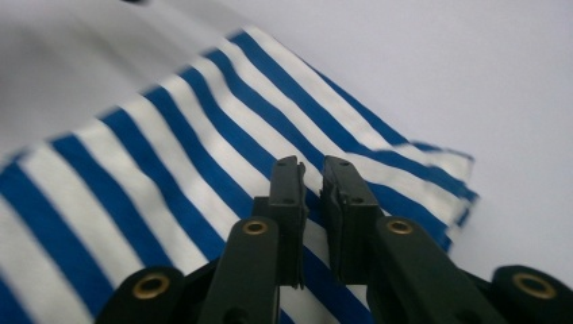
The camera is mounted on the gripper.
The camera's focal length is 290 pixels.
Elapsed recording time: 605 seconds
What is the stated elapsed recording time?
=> The stated elapsed recording time is 605 seconds.
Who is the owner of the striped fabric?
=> The photo cannot show this.
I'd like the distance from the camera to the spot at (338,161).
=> About 0.098m.
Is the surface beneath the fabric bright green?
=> No, it is not.
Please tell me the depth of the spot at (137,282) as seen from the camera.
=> Around 0.055m.
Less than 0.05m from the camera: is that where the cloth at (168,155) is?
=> no
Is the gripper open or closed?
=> The gripper is nearly closed, with only a narrow gap between its jaws.
